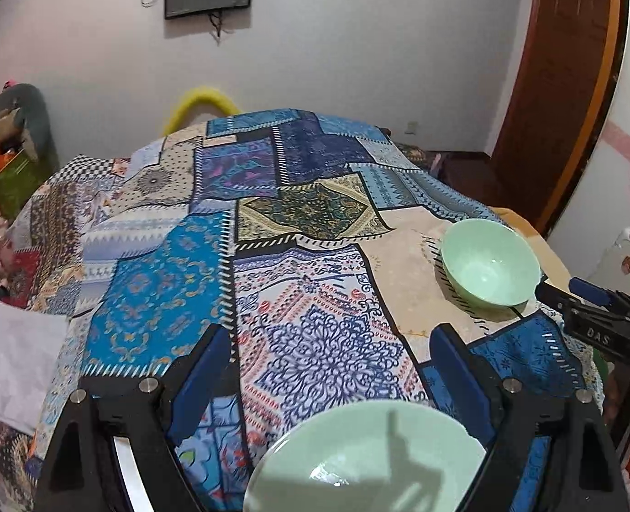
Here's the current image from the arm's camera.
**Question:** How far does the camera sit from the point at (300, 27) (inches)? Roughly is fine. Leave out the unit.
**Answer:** 41

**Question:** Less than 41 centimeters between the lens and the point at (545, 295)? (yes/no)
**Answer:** yes

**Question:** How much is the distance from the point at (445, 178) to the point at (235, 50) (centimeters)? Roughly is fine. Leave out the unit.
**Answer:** 136

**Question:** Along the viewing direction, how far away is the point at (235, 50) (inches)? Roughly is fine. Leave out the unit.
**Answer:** 41

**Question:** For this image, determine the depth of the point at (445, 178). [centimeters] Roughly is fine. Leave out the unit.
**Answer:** 150

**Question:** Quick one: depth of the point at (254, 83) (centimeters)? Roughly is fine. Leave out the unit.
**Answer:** 120

